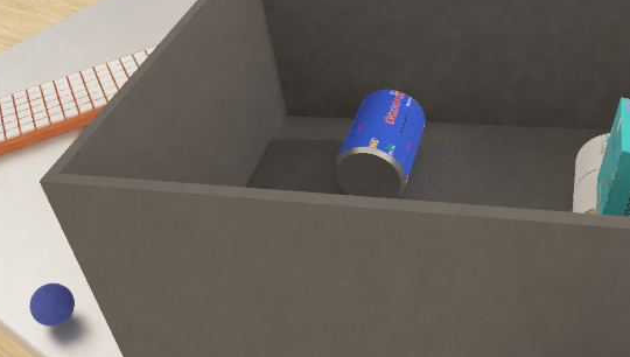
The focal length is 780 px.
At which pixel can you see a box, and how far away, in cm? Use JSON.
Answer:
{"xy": [629, 160], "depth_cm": 55.4}

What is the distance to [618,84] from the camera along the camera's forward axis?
0.795 m

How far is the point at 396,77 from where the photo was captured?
870 mm

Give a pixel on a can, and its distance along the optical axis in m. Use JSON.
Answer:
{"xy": [380, 146], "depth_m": 0.755}

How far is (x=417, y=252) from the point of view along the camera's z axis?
47.8 cm

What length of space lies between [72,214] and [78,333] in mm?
216

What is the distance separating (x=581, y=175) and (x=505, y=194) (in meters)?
0.097

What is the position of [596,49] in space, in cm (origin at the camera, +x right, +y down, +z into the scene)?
(28.5, -13.0, 77.7)

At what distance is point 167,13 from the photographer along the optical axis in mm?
1246

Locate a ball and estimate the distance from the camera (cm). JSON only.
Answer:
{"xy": [51, 305], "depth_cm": 71.7}

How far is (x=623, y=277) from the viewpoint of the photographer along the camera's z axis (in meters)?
0.442

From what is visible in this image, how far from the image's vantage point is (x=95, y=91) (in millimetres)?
1048

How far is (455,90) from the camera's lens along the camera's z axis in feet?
2.815

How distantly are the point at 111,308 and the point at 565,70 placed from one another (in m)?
0.507

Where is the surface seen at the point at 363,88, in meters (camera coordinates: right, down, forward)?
(0.056, -0.104, 0.893)

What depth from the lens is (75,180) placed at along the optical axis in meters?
0.537
